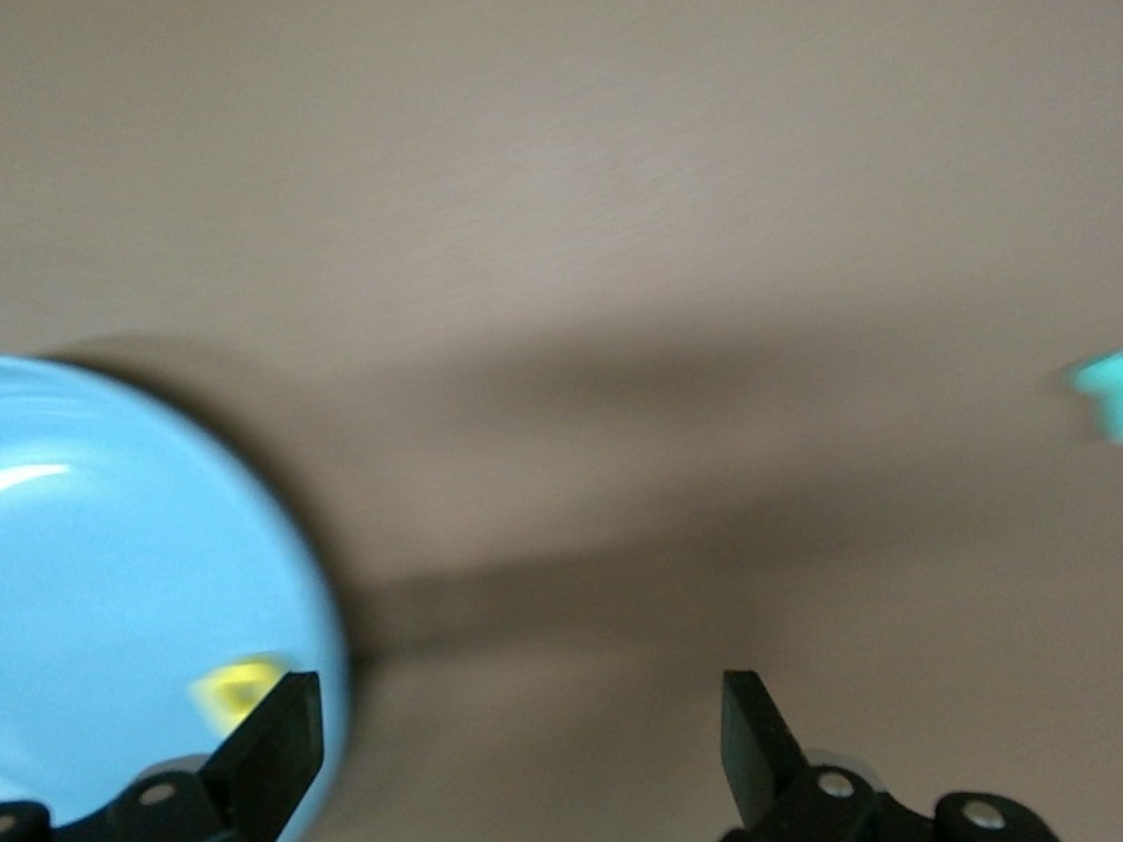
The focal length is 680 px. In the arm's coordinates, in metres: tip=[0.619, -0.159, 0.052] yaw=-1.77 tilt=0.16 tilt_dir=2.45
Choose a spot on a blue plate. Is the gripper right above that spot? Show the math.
Blue plate: at (153, 565)
Where the gripper would land: (548, 577)
Gap right in the image ≈ -0.132 m
Gap up in the image ≈ 0.005 m
Image right, in the arm's axes = (cos(yaw), sin(yaw)) = (cos(-1.77), sin(-1.77)) = (-0.198, -0.980)
Image up, in the arm's axes = (-sin(yaw), cos(yaw)) = (0.980, -0.198)
Move = gap right × image right + gap up × image up = -0.132 × (-0.198, -0.980) + 0.005 × (0.980, -0.198) = (0.031, 0.128) m
New position = tip + move = (0.619, -0.159) + (0.031, 0.128) = (0.650, -0.031) m
Length of the move = √(0.031² + 0.128²) = 0.132 m
Lined up (within 0.02 m)? 0.132 ≥ 0.02, so no
